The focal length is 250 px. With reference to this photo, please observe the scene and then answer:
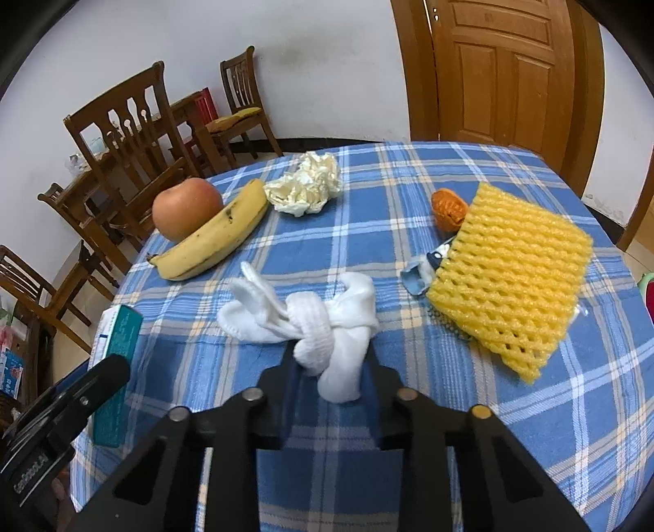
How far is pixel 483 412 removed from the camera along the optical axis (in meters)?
0.063

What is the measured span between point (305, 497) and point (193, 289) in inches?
6.97

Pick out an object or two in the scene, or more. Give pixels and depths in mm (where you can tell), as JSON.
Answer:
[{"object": "yellow foam fruit net", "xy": [515, 282]}, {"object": "small blue-white wrapper", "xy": [421, 274], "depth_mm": 142}, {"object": "box", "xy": [118, 349], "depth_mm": 103}, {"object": "knotted white sock", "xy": [319, 323], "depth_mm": 108}]

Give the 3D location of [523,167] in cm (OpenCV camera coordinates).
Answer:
(24.8, -14.8, 21.8)

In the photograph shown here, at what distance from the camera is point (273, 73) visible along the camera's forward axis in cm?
117.8

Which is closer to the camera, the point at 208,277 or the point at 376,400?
the point at 376,400

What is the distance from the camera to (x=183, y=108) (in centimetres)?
80.7

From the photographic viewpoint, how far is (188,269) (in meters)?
0.185

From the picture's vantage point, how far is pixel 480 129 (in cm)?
100.5

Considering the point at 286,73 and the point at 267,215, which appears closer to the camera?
the point at 267,215

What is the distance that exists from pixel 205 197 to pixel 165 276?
0.275 feet

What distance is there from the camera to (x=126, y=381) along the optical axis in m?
0.098

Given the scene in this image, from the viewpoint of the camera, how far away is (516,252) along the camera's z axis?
0.095 meters

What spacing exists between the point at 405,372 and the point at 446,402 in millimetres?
28

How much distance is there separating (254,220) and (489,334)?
0.196 m

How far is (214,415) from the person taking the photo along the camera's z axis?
7.0 cm

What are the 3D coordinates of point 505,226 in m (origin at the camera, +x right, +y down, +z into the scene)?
(0.087, -0.028, 0.098)
